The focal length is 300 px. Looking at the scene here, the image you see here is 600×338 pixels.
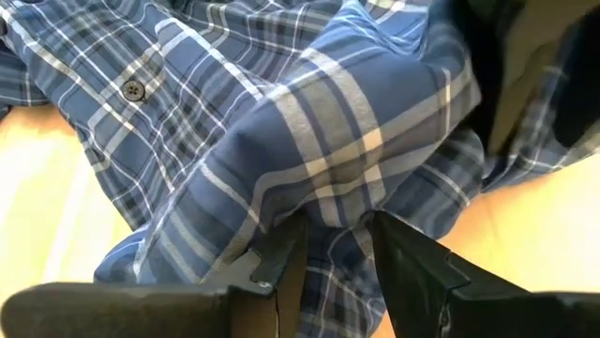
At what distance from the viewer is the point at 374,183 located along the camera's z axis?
0.10 metres

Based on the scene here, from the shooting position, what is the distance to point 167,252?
0.10m

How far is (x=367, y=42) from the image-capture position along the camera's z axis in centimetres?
9.5

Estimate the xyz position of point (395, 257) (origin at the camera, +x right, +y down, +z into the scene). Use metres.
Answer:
(0.025, 0.023, 0.080)

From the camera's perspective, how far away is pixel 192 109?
0.18 m

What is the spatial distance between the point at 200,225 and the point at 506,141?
0.416 ft

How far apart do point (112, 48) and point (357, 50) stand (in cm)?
20.7

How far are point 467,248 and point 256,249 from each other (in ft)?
0.45

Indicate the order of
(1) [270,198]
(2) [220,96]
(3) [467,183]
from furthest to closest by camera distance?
1. (2) [220,96]
2. (3) [467,183]
3. (1) [270,198]

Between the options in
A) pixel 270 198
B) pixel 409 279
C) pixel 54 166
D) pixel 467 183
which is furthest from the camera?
pixel 54 166

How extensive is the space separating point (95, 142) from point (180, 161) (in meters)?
0.07

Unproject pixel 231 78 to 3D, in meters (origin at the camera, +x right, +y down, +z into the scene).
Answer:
(-0.041, -0.054, 0.174)

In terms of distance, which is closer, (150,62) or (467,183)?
(467,183)

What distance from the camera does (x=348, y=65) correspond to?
0.09 m

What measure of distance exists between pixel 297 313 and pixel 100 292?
63 mm

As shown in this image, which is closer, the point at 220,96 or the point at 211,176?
the point at 211,176

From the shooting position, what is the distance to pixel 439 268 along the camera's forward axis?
0.06 meters

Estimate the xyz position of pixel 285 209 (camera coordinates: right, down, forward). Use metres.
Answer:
(-0.006, 0.012, 0.099)

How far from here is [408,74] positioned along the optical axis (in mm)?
91

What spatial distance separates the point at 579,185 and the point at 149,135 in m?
0.26

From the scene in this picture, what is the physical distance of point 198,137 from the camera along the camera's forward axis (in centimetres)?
18.1

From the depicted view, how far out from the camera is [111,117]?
0.679 feet

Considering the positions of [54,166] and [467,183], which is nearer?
[467,183]
